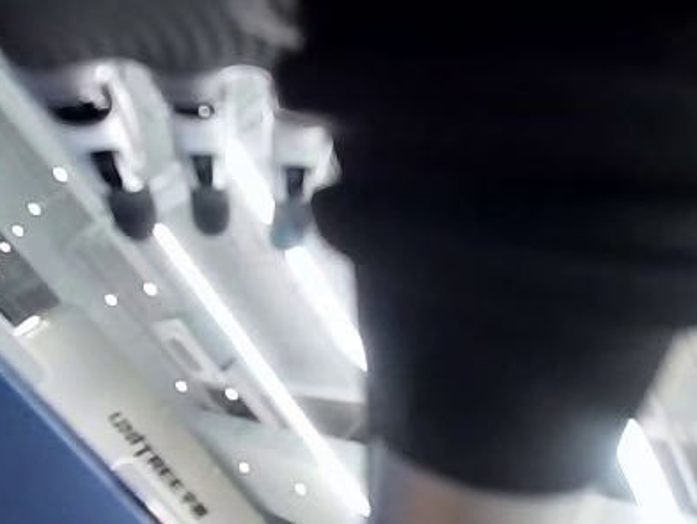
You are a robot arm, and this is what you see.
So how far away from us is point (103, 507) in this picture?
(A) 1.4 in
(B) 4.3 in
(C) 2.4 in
(B)
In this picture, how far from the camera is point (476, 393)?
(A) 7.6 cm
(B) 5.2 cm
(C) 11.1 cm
(B)
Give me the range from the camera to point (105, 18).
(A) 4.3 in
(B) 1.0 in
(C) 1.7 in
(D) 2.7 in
(D)
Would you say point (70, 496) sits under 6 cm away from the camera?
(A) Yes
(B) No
(B)
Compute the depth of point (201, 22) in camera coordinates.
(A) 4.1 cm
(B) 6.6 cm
(B)
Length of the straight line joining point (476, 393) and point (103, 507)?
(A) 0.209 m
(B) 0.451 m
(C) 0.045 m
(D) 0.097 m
(D)
